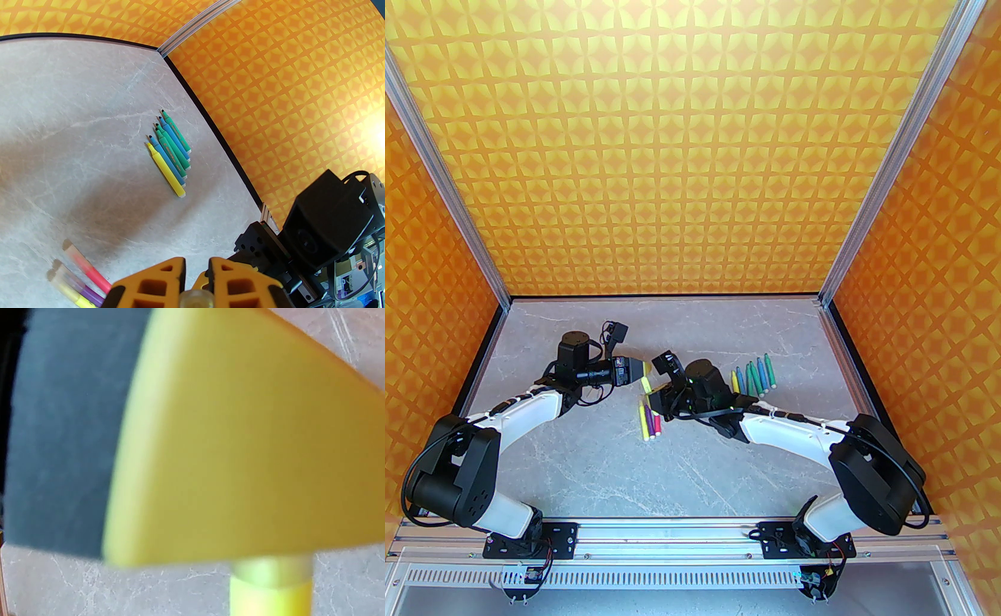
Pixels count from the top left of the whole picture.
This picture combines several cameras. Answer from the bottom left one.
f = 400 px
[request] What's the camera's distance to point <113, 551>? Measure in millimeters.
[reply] 45 mm
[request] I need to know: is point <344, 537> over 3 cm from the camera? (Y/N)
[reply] Y
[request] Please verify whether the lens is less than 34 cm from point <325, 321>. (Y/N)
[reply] N
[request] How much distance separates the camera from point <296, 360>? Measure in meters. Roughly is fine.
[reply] 0.04 m
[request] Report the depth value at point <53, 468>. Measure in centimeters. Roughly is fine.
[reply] 5 cm
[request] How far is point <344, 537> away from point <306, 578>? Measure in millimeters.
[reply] 11 mm
